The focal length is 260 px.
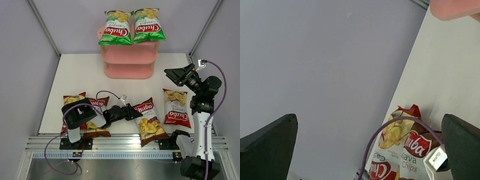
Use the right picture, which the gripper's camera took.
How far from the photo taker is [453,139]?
12.6 cm

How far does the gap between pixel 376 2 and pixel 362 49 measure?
0.192 metres

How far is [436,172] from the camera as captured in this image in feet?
1.346

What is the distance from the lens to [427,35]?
3.041 ft

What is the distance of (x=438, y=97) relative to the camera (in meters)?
0.723

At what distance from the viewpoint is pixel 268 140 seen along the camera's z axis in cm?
10.8

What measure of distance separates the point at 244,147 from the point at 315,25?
2.870 ft

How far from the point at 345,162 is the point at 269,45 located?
20.24 inches

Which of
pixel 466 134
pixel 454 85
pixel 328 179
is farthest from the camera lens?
pixel 328 179

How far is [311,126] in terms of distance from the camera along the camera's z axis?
94.4cm

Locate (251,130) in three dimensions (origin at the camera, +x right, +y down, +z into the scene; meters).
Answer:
(-0.366, 0.138, 0.884)

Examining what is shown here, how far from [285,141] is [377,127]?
91.1 centimetres

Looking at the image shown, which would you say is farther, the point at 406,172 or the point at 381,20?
the point at 381,20

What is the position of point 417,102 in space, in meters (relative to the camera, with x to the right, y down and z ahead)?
(0.185, 0.040, 0.812)

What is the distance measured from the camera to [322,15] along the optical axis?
93.0 cm

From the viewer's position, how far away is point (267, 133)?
0.362 ft

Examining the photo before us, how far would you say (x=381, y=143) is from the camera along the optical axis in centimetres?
73.6

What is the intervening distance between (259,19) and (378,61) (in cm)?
45.3

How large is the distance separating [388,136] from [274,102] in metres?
0.424

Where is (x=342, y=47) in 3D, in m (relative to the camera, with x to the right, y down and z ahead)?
(-0.067, -0.158, 0.960)

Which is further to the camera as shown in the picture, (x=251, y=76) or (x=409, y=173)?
(x=251, y=76)

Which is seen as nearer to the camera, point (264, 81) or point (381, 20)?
point (264, 81)

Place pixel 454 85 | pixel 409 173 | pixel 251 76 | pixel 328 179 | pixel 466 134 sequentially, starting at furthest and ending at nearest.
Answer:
pixel 328 179 > pixel 251 76 > pixel 454 85 > pixel 409 173 > pixel 466 134
